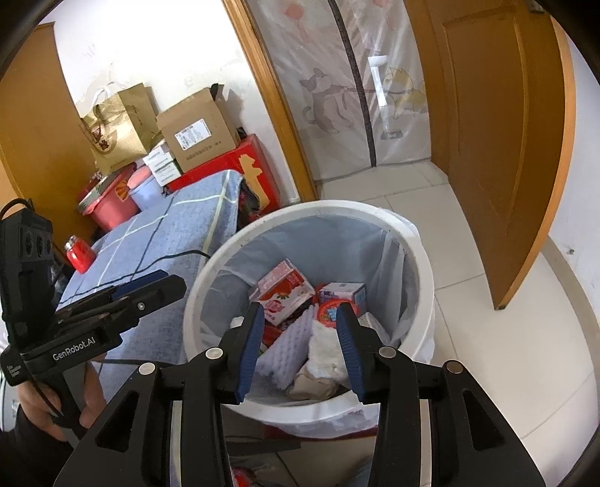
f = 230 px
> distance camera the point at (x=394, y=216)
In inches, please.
8.8 in.
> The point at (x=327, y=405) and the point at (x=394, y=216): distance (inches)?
The distance is about 7.4 in.
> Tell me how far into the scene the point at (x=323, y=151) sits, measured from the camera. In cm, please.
122.1 cm.
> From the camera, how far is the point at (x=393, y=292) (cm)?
22.4 cm, roughly.
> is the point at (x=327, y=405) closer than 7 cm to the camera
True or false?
false
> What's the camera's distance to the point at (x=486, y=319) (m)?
Its depth is about 0.520 m.
